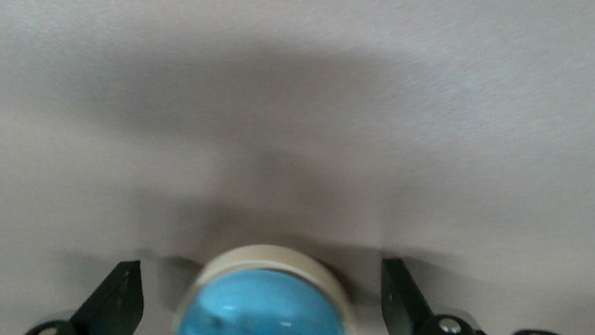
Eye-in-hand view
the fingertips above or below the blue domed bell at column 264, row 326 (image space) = Above.
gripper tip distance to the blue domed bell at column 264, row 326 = 4.3 centimeters.
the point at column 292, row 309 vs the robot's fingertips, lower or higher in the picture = Lower.
